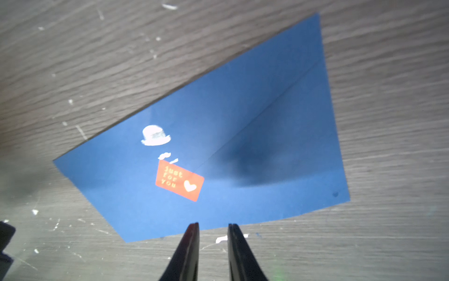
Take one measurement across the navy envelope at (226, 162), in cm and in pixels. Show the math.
Actual size ~ 11.4 cm
Endpoints: (184, 86), (259, 222)
Apparent size = sqrt((259 - 184)**2 + (222 - 86)**2) = 155 px
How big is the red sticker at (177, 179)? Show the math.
Actual size ~ 3.7 cm
Endpoints: (157, 171), (200, 189)
Apparent size = sqrt((200 - 157)**2 + (189 - 171)**2) = 47 px
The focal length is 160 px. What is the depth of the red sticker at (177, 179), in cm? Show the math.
Distance from the camera = focal length * actual size / apparent size = 160 * 3.7 / 47 = 12.6 cm
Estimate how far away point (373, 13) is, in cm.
6.6
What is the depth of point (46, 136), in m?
0.133
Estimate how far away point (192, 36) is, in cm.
8.2
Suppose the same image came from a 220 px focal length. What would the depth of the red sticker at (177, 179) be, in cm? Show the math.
Distance from the camera = focal length * actual size / apparent size = 220 * 3.7 / 47 = 17.3 cm
